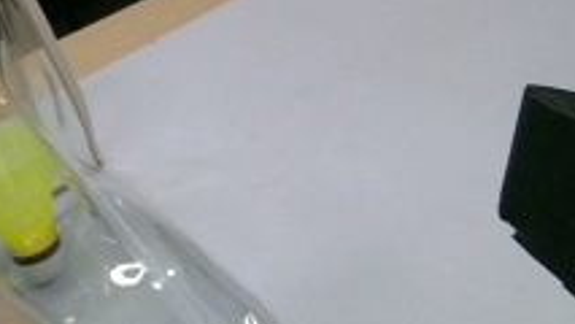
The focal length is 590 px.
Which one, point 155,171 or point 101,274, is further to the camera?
point 155,171

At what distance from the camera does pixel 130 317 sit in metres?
0.284

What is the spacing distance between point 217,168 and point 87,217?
0.085 metres

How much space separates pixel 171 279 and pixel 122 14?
33.1cm

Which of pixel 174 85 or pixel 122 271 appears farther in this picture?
pixel 174 85

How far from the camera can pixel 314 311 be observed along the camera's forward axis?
29.7 centimetres

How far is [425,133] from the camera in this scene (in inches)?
15.58

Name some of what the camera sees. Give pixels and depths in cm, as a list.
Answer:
- bag (144,319): 28.4 cm
- shuttlecock (6,193): 27.2 cm

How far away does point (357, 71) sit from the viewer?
0.444 metres

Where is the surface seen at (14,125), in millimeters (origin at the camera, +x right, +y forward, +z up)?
(-139, 279, 18)

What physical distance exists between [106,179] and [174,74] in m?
0.118

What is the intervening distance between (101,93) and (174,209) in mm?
133

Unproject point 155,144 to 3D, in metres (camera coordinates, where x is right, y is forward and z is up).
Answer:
(-0.088, 0.380, 0.011)

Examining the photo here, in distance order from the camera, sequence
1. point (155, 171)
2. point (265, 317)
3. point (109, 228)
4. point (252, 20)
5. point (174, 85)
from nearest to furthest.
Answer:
point (265, 317), point (109, 228), point (155, 171), point (174, 85), point (252, 20)

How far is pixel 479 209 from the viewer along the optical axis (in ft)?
1.151

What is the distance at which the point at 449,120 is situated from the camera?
0.407 m

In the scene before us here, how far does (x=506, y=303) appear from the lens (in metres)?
0.308

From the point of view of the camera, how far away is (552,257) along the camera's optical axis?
94 millimetres
